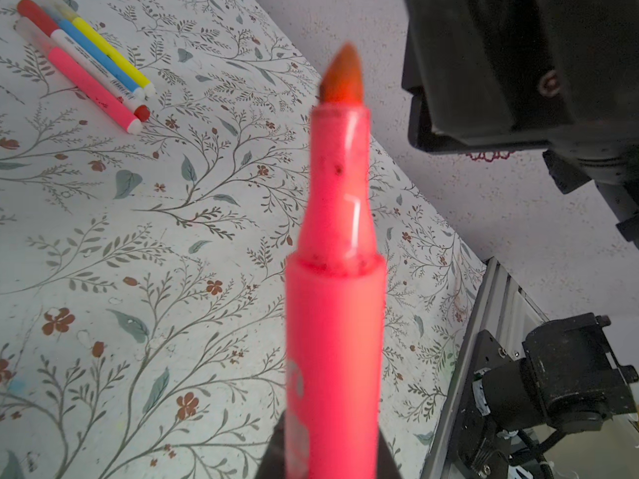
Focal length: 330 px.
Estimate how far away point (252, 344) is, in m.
0.278
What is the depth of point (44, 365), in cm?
19.8
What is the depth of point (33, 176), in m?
0.250
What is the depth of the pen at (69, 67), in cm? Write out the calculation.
Physical size ≈ 14.9 cm
Edges: (17, 20), (139, 131)
Size in pixels = √((139 − 17)² + (131 − 20)²) = 165 px
Depth = focal length × physical size / size in pixels = 330 × 14.9 / 165 = 29.8 cm
